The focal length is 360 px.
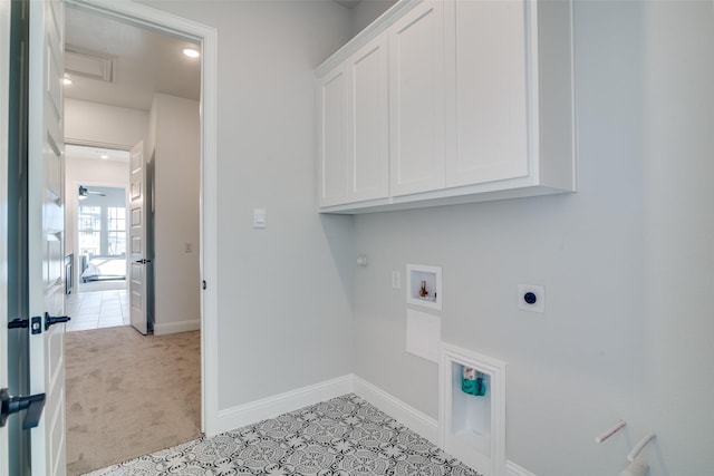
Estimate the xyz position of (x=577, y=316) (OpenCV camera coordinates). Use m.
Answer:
(0.88, 0.31, 1.44)

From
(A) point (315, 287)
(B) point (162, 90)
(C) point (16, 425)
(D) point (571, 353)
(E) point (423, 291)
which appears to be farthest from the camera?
(B) point (162, 90)

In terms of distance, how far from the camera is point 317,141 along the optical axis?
8.40ft

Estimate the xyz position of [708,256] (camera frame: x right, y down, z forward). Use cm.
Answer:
(110, 6, 113)

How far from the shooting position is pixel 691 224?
1.16m

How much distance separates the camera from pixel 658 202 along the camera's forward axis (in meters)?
1.23

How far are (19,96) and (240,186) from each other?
1191 mm

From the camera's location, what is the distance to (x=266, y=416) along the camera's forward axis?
92.3 inches

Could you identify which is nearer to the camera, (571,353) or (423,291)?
(571,353)

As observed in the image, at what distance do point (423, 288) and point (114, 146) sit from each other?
464cm

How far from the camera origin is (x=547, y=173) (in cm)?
132

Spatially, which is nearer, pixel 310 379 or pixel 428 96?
pixel 428 96

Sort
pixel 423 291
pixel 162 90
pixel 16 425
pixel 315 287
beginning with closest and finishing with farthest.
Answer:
pixel 16 425
pixel 423 291
pixel 315 287
pixel 162 90

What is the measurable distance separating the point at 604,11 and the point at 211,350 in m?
2.50

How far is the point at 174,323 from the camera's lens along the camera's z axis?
454 cm

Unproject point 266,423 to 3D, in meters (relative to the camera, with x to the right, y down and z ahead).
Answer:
(-0.58, 1.18, 2.30)

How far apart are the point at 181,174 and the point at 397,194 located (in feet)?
12.2

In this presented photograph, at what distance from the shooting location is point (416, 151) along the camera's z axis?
177cm

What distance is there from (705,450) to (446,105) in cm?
152

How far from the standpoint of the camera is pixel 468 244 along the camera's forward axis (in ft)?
6.17

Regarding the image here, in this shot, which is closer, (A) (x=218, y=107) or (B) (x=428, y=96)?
(B) (x=428, y=96)

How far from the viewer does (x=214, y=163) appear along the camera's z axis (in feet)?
7.16

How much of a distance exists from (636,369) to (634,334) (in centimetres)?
12
